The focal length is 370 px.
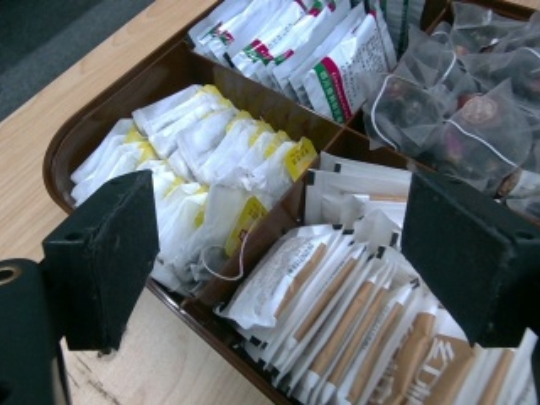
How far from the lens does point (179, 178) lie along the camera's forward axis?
22.0 cm

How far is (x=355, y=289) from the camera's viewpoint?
0.509ft

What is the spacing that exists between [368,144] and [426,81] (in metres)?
0.04

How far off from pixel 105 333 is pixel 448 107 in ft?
0.61

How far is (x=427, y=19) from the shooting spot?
247mm

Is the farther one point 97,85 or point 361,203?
point 97,85

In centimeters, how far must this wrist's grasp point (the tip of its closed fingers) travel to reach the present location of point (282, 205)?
7.6

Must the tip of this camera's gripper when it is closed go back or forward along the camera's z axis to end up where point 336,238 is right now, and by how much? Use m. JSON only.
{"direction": "forward", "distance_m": 0.067}

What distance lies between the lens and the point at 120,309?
8.1cm

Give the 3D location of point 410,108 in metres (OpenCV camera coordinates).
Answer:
(0.069, -0.046, 0.183)

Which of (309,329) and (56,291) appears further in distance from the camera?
(309,329)

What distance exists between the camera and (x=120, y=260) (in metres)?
0.08

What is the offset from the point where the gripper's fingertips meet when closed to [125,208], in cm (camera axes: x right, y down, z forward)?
(-3.5, 0.6, -2.3)

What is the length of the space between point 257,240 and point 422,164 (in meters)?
0.09

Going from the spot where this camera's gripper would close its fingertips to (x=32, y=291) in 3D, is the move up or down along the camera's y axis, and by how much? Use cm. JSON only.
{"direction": "down", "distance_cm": 2.0}

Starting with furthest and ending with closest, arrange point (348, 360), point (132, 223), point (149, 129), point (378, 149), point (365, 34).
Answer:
point (149, 129)
point (365, 34)
point (378, 149)
point (348, 360)
point (132, 223)

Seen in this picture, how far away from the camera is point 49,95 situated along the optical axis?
0.31 metres

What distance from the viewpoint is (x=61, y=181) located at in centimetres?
19.6

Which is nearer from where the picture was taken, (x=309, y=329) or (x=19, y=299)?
(x=19, y=299)

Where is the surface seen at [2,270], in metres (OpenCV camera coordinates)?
(-0.051, 0.013, 0.068)

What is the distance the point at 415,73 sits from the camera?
0.20 metres

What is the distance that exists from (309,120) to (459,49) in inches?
3.69

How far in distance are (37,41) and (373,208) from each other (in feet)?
6.08

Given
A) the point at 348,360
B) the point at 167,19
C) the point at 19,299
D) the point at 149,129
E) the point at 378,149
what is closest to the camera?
the point at 19,299

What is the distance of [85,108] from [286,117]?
4.67 inches

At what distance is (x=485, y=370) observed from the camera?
5.41 inches

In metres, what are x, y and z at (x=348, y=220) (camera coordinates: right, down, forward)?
(0.038, 0.009, 0.182)
